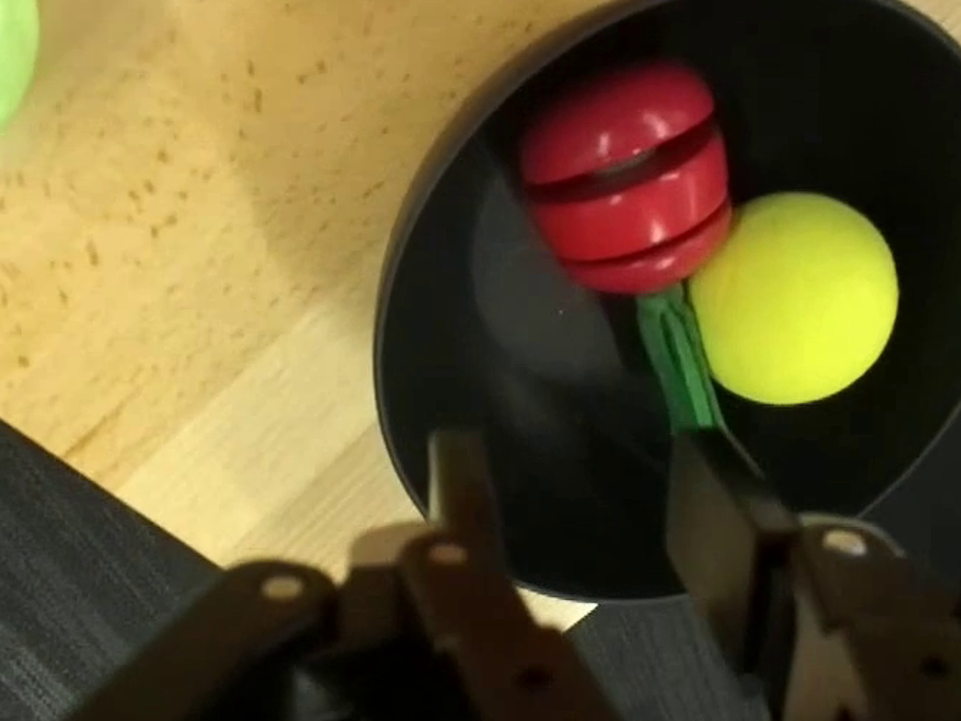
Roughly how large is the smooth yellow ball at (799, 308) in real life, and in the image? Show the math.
Actual size ≈ 6.1 cm
Edges: (767, 195), (825, 396)
Size in pixels = √((825 - 767)² + (396 - 195)²) = 209 px
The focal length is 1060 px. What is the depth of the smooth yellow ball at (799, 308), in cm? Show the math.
Depth = focal length × actual size / size in pixels = 1060 × 6.1 / 209 = 30.9 cm
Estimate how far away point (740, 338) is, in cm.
31.0
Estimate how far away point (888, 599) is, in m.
0.112
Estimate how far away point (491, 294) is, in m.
0.329
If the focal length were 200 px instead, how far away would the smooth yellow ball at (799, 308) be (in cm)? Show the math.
Depth = focal length × actual size / size in pixels = 200 × 6.1 / 209 = 5.8 cm
